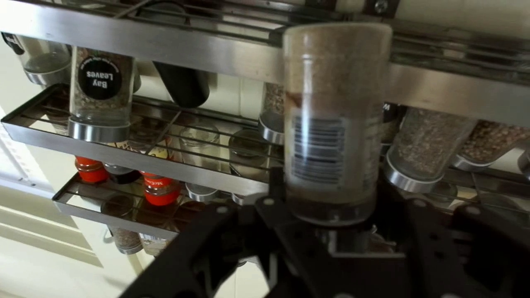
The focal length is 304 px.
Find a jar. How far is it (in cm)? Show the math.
Position in the image: (335, 124)
Opposite edges: (332, 224), (337, 22)
Span in pixels = √((337 − 332)² + (224 − 22)²) = 202 px
Physical span ≈ 8.0 cm
Depth = focal length × physical span / span in pixels = 304 × 8.0 / 202 = 12.0 cm
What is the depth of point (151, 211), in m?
0.393
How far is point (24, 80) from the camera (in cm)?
34.5
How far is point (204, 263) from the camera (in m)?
0.094
